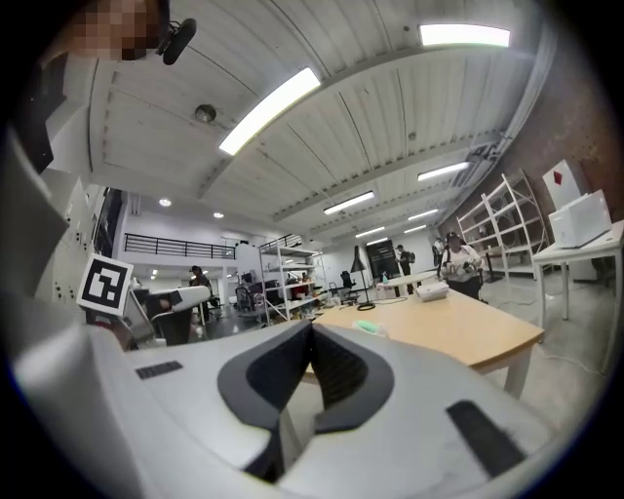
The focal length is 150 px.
Depth to pixel (247, 172), please.
[a] 8 feet
[b] 5 feet
[c] 3 feet
[d] 12 feet
[a] 8 feet

Depth to the soap located at (370, 326), please.
[a] 3 feet
[b] 2 feet
[c] 6 feet
[b] 2 feet

Depth to pixel (287, 211), please.
[a] 5 feet
[b] 3 feet
[c] 8 feet
[d] 12 feet
[d] 12 feet

Depth to pixel (286, 133), please.
[a] 2 feet
[b] 4 feet
[c] 9 feet
[d] 6 feet
[d] 6 feet

Depth to pixel (281, 220), please.
[a] 7 feet
[b] 14 feet
[c] 4 feet
[d] 27 feet
[b] 14 feet

Depth to pixel (382, 135), please.
[a] 4 feet
[b] 6 feet
[c] 9 feet
[d] 14 feet
[b] 6 feet

distance camera pixel (372, 116)
[a] 10 feet
[b] 5 feet
[c] 19 feet
[d] 36 feet
[b] 5 feet

